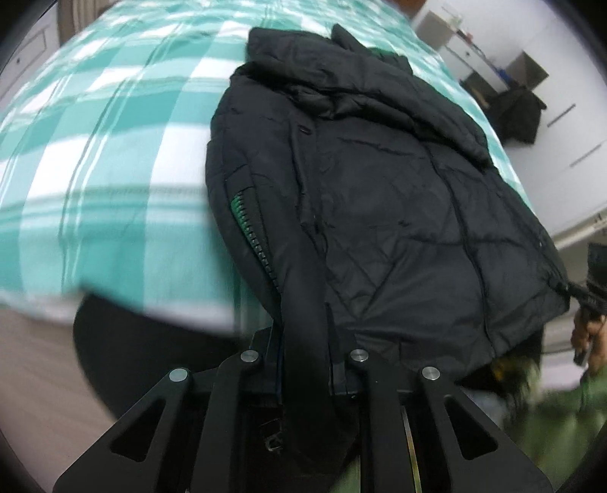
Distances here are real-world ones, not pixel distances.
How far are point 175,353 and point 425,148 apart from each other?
32.0 centimetres

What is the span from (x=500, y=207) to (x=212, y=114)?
1.274ft

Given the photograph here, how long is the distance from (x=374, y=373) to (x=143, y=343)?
151 millimetres

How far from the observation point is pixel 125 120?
167 millimetres

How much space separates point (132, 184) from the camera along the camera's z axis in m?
0.156

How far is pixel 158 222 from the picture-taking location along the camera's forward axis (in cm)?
15.7

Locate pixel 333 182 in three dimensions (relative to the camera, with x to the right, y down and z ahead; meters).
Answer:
(0.024, -0.052, 0.168)

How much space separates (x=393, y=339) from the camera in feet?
0.457

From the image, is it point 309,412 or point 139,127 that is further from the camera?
point 139,127

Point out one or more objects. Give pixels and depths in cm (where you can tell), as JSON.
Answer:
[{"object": "bed", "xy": [113, 152], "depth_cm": 15.5}, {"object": "dark garment", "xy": [515, 113]}]

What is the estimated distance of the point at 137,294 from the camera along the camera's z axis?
0.136 metres

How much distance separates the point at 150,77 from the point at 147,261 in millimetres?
254

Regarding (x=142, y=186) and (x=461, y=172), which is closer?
(x=142, y=186)

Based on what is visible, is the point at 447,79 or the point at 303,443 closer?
the point at 303,443

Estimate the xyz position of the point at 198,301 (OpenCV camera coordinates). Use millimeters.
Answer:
(-73, 35, 151)

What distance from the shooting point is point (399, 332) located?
5.42 inches

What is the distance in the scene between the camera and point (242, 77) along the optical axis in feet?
0.583

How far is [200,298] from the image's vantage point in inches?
5.99
